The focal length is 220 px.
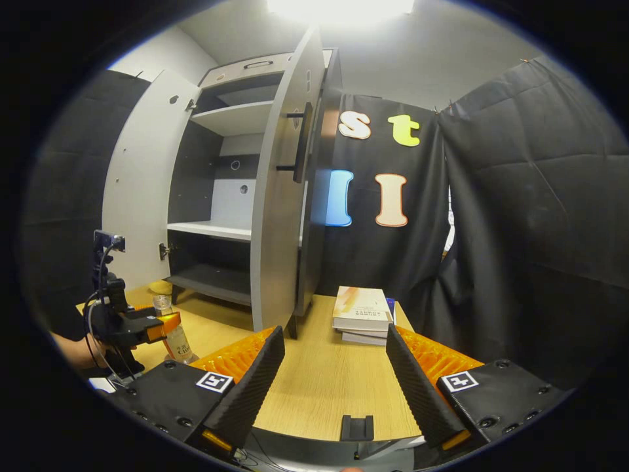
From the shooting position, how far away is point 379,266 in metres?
0.955

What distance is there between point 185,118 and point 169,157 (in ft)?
0.535

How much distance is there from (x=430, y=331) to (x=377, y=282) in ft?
1.341

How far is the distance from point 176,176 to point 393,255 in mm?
1002

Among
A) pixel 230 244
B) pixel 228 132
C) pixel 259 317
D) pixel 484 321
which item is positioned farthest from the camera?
pixel 230 244

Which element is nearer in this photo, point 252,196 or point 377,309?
point 377,309

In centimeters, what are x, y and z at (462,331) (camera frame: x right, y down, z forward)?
(62.1, 46.3, 63.2)

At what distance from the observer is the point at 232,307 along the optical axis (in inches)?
28.77

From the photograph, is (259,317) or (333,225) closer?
(259,317)

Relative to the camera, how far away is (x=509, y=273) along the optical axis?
0.481m

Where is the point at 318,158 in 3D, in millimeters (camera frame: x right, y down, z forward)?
(7, -210, 469)

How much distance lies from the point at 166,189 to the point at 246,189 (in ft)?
1.049

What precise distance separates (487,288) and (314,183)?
760mm

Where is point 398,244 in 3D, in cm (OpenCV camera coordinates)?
(41.2, 4.8, 96.0)

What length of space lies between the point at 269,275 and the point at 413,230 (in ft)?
2.818

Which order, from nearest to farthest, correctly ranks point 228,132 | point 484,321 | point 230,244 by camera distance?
1. point 484,321
2. point 228,132
3. point 230,244

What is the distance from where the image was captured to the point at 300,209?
0.455m

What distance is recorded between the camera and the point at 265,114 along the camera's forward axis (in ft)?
1.798

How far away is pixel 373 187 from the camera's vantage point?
0.946 metres

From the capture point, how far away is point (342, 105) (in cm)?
95.6

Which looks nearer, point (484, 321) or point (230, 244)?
point (484, 321)

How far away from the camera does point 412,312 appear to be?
0.952m

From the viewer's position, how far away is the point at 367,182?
94.6cm
